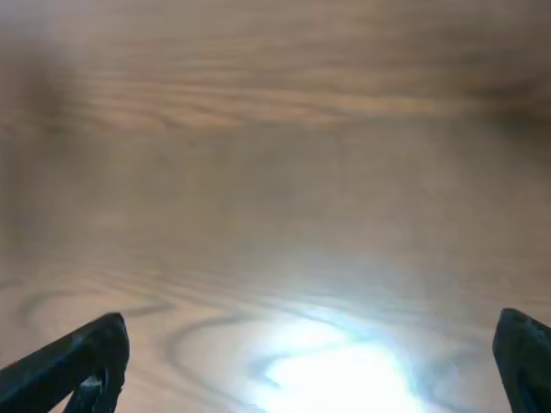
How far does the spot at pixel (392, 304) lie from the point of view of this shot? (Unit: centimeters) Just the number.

29.2

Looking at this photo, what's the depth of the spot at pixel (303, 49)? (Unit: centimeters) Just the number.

34.5

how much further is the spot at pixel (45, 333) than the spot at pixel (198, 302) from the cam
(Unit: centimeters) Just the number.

7.5

